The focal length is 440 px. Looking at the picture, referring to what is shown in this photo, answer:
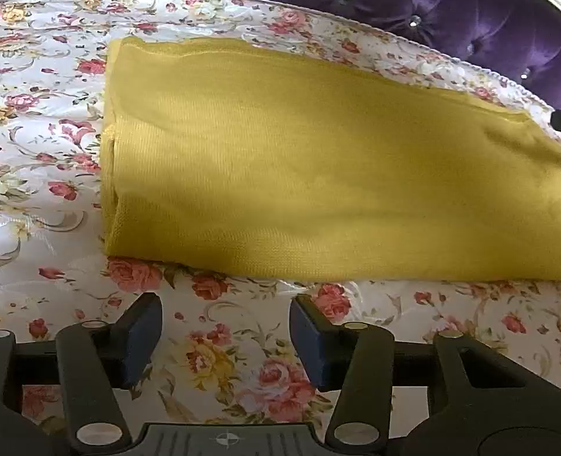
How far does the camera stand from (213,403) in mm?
141

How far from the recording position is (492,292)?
235mm

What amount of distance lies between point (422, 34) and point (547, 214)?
317 millimetres

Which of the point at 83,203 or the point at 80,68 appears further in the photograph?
the point at 80,68

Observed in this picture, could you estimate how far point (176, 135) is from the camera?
23.5 cm

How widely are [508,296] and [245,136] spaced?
0.187 metres

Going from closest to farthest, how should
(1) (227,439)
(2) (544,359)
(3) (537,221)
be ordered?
(1) (227,439) < (2) (544,359) < (3) (537,221)

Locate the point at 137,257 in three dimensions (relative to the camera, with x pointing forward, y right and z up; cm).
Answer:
(17.6, -6.0, -1.3)

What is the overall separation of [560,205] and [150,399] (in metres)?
0.360

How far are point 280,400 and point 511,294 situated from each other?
0.165 metres

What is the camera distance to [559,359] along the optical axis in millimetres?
206

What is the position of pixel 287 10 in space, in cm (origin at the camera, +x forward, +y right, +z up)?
(46.2, 1.4, 25.2)

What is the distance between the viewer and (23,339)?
0.380 feet

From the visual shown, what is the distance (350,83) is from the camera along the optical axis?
14.30 inches

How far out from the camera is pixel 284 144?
0.861 ft

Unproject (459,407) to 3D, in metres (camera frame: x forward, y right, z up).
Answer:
(0.068, 0.032, -0.032)

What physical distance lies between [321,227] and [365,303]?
0.142 feet

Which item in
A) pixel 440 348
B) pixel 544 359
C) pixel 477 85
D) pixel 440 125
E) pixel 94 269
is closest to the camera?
pixel 440 348

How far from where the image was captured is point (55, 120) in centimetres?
23.3

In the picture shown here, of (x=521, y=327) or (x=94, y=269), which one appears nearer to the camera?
(x=94, y=269)

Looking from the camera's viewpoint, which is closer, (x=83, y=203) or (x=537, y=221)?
(x=83, y=203)

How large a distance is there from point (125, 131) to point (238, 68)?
0.440 feet

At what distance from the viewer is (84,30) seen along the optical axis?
34.4cm
